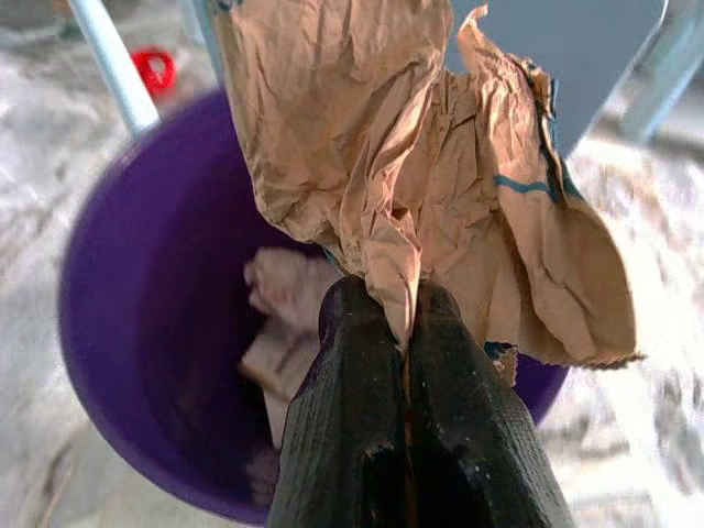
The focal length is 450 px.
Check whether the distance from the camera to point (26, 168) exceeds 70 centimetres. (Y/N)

Y

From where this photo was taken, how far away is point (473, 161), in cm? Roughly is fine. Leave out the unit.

13

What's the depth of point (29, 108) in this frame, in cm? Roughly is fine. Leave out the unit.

111

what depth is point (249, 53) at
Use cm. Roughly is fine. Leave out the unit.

11

